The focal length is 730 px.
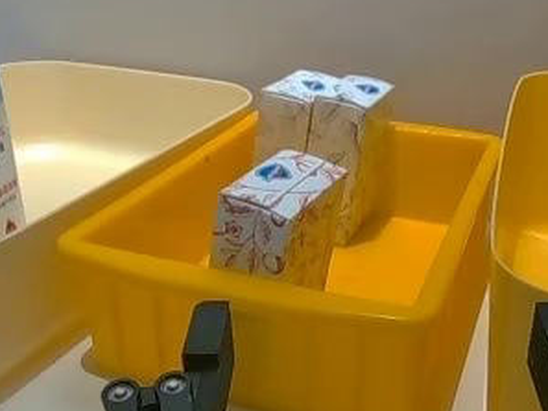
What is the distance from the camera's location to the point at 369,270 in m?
0.46

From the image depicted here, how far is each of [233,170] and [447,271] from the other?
0.21 meters

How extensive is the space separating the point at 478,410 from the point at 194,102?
0.35m

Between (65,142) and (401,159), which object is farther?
(65,142)

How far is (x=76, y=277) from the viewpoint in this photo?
347mm

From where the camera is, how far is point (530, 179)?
0.47 m

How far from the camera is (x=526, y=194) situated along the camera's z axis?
1.555 ft

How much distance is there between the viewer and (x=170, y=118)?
60.8 centimetres

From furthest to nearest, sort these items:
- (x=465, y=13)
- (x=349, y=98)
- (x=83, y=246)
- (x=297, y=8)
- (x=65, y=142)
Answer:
(x=65, y=142), (x=297, y=8), (x=465, y=13), (x=349, y=98), (x=83, y=246)

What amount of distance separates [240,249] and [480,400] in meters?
0.14

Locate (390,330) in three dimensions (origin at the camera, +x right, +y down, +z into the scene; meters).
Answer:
(0.046, 0.049, 0.283)

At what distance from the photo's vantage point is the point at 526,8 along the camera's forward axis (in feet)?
1.51

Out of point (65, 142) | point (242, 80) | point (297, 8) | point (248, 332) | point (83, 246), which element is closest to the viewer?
point (248, 332)

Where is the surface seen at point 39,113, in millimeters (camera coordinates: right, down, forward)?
(-204, -81, 652)

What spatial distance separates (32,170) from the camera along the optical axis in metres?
0.62

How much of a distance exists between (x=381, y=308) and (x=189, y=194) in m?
0.18

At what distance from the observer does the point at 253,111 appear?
53.3 centimetres

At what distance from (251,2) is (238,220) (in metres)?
0.29

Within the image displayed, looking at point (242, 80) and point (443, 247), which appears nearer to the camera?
point (443, 247)

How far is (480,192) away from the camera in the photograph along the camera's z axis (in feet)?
1.29

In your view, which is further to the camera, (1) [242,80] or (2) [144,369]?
(1) [242,80]

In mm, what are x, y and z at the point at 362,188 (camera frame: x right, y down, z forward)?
(58, -11, 473)

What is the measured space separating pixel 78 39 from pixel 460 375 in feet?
1.44
